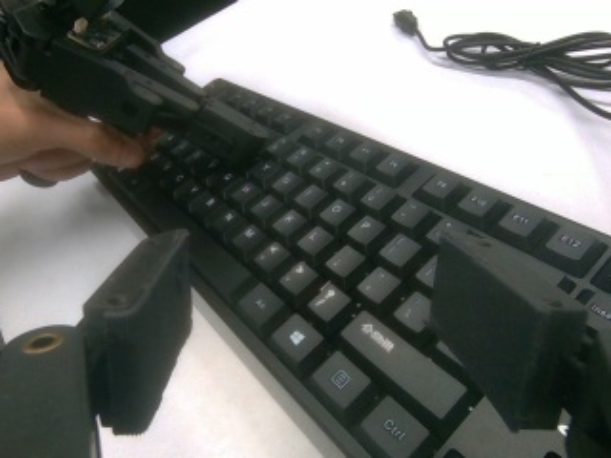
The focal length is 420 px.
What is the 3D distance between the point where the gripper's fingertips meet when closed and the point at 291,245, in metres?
0.09

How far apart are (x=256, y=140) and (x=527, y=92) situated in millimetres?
175

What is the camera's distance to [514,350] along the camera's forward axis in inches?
2.92

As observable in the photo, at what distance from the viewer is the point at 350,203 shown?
0.21 meters

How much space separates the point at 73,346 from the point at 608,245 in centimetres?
18.0

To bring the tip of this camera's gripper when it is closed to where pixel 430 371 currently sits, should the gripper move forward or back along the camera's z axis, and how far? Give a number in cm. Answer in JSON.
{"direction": "forward", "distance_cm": 3.2}

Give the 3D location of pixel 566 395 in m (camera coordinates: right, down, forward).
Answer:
(0.042, 0.027, 0.071)

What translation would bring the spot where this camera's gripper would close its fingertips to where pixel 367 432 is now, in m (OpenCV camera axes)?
(0.020, 0.059, 0.023)

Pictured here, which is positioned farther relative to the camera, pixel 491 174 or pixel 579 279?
pixel 491 174

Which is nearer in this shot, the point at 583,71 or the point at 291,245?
the point at 291,245

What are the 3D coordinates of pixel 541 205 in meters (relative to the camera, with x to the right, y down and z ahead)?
(0.114, -0.012, 0.209)

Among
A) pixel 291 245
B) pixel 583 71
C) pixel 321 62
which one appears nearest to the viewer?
pixel 291 245

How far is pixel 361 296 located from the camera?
0.17 metres

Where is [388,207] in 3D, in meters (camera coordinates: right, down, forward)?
(0.039, -0.010, 0.199)

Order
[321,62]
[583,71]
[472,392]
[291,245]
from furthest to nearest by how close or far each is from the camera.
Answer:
[321,62] > [583,71] > [291,245] > [472,392]

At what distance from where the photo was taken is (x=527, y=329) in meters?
0.07

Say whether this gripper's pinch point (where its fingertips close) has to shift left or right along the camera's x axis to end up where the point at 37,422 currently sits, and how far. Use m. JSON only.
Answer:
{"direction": "left", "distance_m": 0.033}

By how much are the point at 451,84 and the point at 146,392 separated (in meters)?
0.29

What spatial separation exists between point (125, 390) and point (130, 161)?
0.20m

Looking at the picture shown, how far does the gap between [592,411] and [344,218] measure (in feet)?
0.46

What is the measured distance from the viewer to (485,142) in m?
0.25

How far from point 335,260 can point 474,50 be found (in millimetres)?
224

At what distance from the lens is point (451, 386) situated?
0.14m

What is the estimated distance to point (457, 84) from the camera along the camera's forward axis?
0.962ft

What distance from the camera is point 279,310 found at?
17.4 cm

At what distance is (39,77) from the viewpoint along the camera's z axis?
0.19 m

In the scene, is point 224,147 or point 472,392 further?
point 224,147
